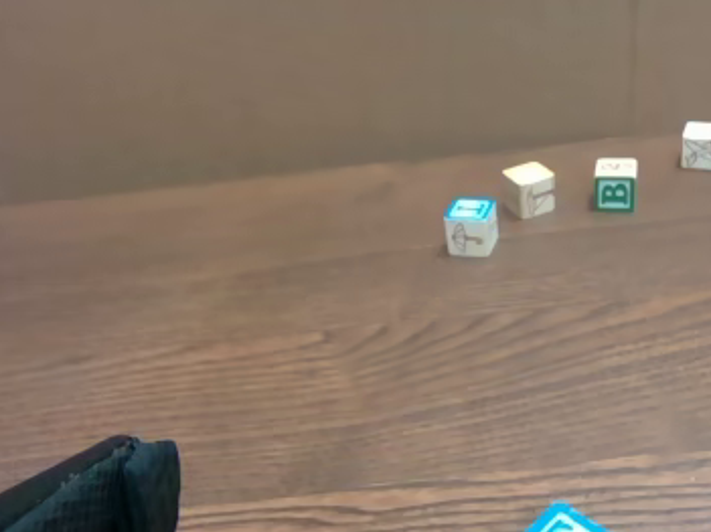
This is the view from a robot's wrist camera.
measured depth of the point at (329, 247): 507 millimeters
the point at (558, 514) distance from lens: 235 millimeters
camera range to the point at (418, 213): 529 millimeters
